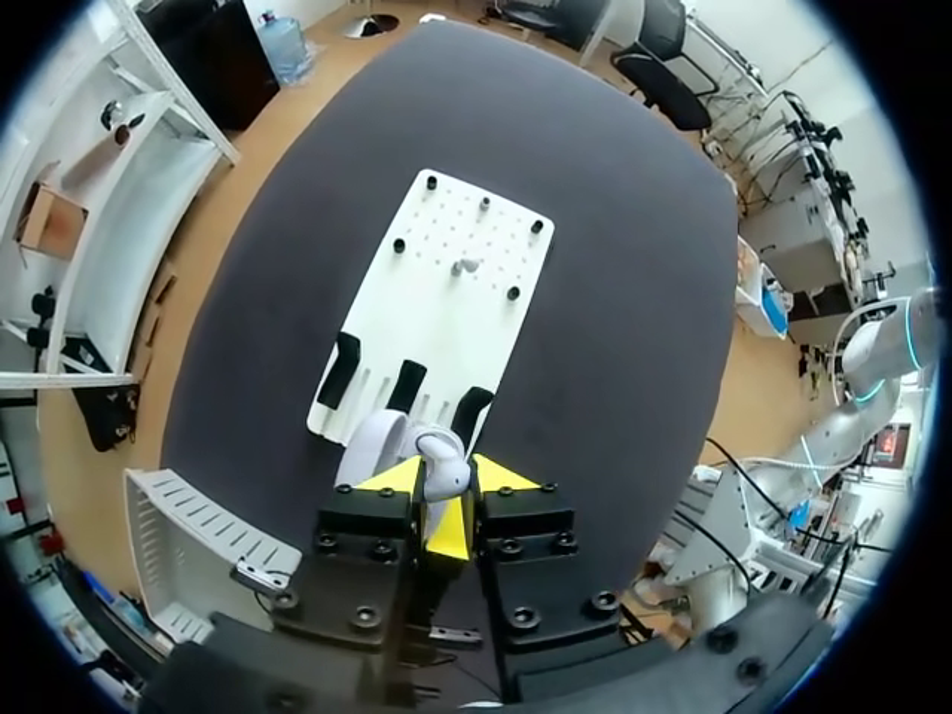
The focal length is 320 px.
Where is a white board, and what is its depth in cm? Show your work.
Location: (427, 316)
Edge pixels: (358, 294), (508, 357)
Apparent span = √((508 − 358)² + (357 − 294)²) = 163 px
Physical span ≈ 15.8 cm
Distance from the camera = focal length × physical span / apparent span = 320 × 15.8 / 163 = 31.0 cm
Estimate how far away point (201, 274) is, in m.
0.953
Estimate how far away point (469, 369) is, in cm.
29.9
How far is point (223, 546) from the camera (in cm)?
19.9
